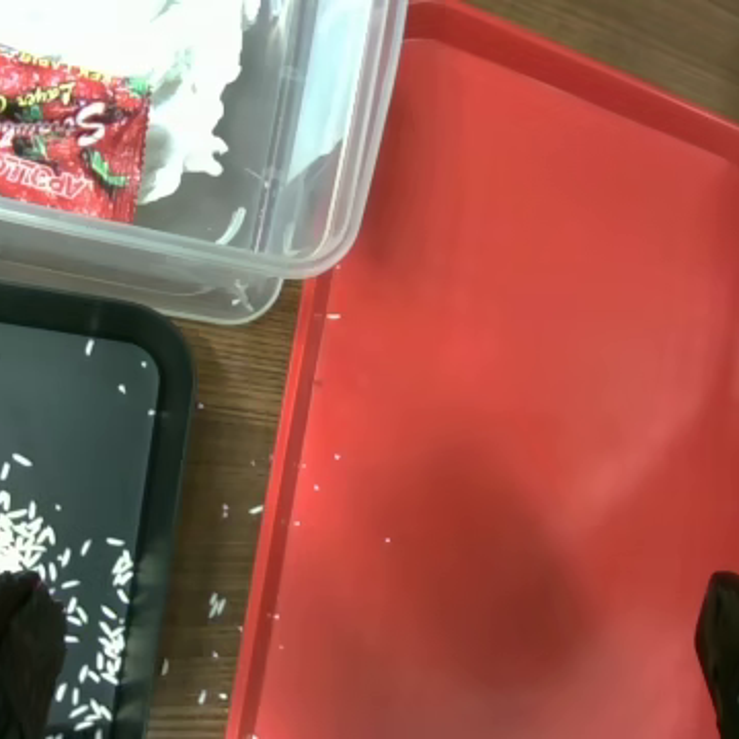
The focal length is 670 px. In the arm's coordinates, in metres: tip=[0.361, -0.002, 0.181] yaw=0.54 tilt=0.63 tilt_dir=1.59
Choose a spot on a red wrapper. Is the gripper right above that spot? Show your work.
Red wrapper: pixel (7, 124)
Where the gripper would land: (216, 486)
Error right in the image ~ -0.077 m
Error up in the image ~ 0.124 m
Image right, in the arm's axes = (cos(yaw), sin(yaw)) = (cos(0.54), sin(0.54)) = (0.858, 0.514)
Image up, in the arm's axes = (-sin(yaw), cos(yaw)) = (-0.514, 0.858)
Move = error right * image right + error up * image up = -0.077 * (0.858, 0.514) + 0.124 * (-0.514, 0.858) = (-0.130, 0.067) m
Target = tip + move = (0.361, -0.002) + (-0.130, 0.067) = (0.231, 0.065) m
Length of the move = sqrt((-0.130)**2 + 0.067**2) = 0.146 m
Lined up (within 0.02 m)? 0.146 >= 0.02, so no
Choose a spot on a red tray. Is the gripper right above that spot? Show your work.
Red tray: pixel (540, 421)
Where the gripper would land: (216, 486)
Error right in the image ~ 0.157 m
Error up in the image ~ 0.029 m
Image right, in the arm's axes = (cos(yaw), sin(yaw)) = (cos(0.54), sin(0.54)) = (0.858, 0.514)
Image up, in the arm's axes = (-sin(yaw), cos(yaw)) = (-0.514, 0.858)
Move = error right * image right + error up * image up = 0.157 * (0.858, 0.514) + 0.029 * (-0.514, 0.858) = (0.120, 0.106) m
Target = tip + move = (0.361, -0.002) + (0.120, 0.106) = (0.481, 0.104) m
Length of the move = sqrt(0.120**2 + 0.106**2) = 0.160 m
Lined up (within 0.02 m)? 0.160 >= 0.02, so no
